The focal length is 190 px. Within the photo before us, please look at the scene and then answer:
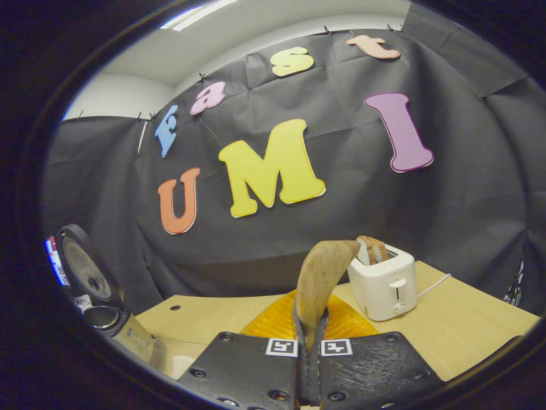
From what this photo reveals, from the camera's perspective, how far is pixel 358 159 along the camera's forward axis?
50.0 centimetres

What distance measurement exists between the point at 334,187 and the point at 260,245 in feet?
1.084

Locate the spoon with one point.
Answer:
(322, 279)

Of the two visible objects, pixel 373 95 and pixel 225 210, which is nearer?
pixel 373 95

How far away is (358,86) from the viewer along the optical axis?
0.490 m

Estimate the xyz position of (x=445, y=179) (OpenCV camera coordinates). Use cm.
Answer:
(51.9, -11.2, 39.1)

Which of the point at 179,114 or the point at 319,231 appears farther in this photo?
the point at 179,114

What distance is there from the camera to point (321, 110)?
0.550 meters

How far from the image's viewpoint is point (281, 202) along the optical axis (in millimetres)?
599

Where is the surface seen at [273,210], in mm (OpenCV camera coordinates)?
(3, 19, 610)

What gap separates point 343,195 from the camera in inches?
20.46

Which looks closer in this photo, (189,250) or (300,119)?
(300,119)

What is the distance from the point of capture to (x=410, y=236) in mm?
459

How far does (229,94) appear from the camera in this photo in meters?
0.732

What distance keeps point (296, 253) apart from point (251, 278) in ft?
0.733

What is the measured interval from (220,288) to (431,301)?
771 mm

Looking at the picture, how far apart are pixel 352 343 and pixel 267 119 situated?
0.724 metres

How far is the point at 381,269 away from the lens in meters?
0.294

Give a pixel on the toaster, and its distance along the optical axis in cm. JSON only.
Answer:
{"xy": [384, 282], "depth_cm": 28.2}
